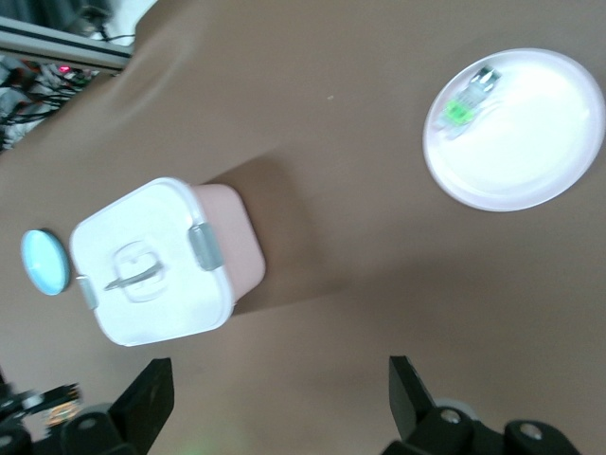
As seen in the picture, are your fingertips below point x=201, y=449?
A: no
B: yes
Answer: A: no
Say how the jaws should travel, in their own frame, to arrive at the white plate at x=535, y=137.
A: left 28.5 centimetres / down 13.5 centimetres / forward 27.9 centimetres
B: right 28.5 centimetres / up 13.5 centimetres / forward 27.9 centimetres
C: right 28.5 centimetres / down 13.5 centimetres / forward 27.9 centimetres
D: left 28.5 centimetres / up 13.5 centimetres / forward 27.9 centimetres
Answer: B: right 28.5 centimetres / up 13.5 centimetres / forward 27.9 centimetres
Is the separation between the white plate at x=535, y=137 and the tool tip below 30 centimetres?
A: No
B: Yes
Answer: A: No
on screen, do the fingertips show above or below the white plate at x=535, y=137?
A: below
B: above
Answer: A: below
